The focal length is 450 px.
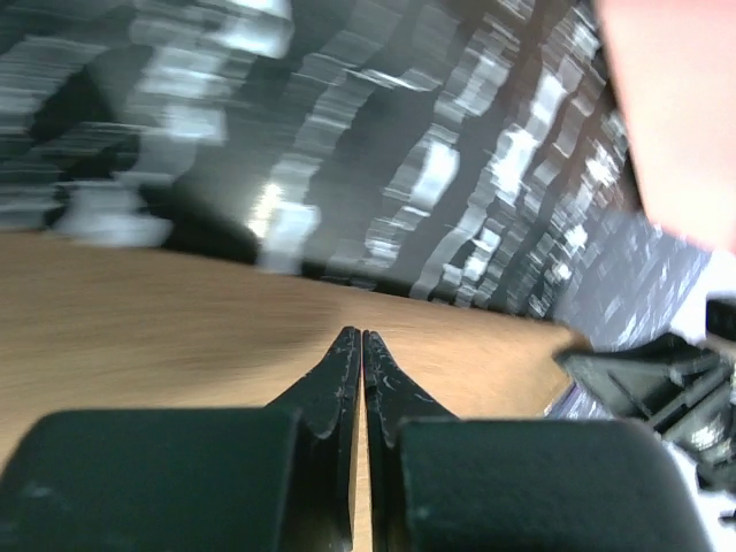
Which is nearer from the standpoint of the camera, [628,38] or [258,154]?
[258,154]

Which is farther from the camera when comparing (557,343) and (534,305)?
(557,343)

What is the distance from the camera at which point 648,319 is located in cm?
62.0

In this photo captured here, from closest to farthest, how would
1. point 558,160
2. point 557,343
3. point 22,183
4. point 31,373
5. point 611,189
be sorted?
point 22,183
point 31,373
point 558,160
point 611,189
point 557,343

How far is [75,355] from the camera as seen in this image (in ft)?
0.428

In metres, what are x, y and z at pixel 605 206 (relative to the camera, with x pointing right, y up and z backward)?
(0.178, 0.056, -0.336)

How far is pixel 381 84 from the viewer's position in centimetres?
15.5

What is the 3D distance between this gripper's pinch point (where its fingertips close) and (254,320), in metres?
0.045

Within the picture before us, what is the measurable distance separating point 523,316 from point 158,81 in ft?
0.938

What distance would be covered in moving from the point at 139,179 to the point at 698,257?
768 mm

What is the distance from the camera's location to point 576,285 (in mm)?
373

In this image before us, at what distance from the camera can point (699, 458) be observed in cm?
38.4

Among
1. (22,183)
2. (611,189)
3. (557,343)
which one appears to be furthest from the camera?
(557,343)

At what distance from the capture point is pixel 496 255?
0.857 feet

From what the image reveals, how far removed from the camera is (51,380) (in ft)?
0.426

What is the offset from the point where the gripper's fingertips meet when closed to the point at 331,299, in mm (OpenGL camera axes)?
(-14, 11, -36)

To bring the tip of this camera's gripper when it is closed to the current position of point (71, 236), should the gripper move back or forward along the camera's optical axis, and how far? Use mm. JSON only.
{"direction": "back", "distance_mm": 35}

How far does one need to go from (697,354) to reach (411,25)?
1.195ft

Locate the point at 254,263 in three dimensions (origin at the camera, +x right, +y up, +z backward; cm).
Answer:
(-4.0, 0.6, -15.5)

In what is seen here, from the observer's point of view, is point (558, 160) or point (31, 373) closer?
point (31, 373)

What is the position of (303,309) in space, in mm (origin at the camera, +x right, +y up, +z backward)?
(-27, -12, -180)

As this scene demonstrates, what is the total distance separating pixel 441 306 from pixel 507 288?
6.9cm

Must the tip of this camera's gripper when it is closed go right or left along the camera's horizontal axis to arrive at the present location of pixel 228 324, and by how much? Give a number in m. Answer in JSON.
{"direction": "left", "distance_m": 0.049}

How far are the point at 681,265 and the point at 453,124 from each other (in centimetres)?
57.1

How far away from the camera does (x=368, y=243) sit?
0.188 m

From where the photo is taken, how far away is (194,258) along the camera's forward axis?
0.139 metres

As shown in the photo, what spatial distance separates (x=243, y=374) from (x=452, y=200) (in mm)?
121
